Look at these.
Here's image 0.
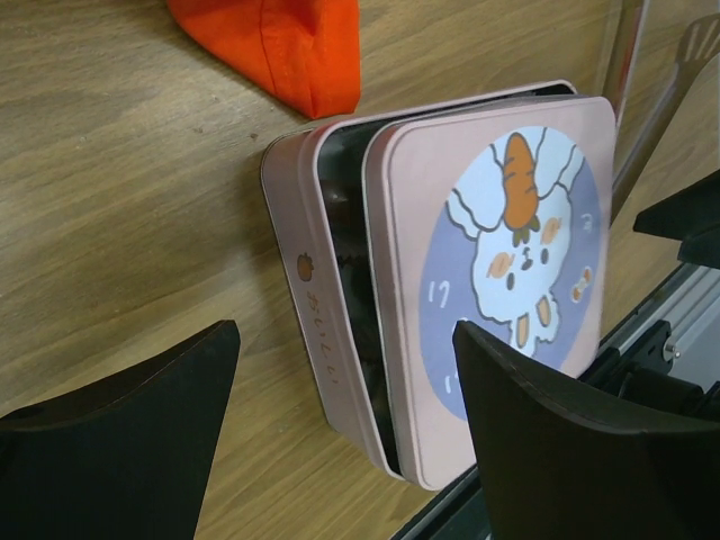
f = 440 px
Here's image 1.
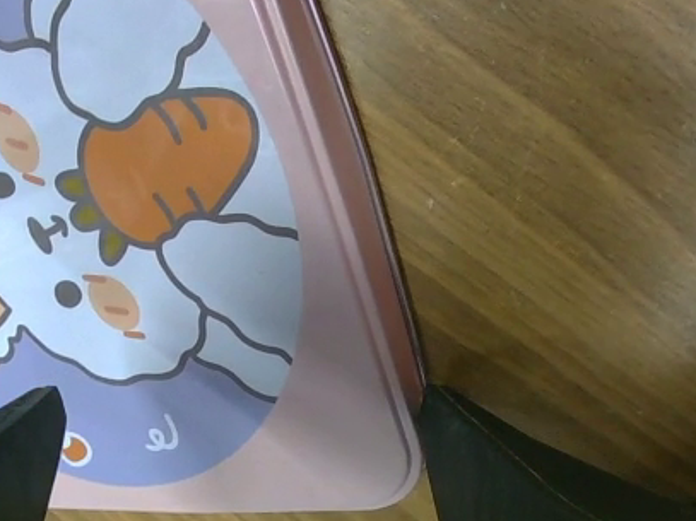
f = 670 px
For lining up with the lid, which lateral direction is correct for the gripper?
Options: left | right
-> left
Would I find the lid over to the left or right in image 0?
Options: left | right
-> right
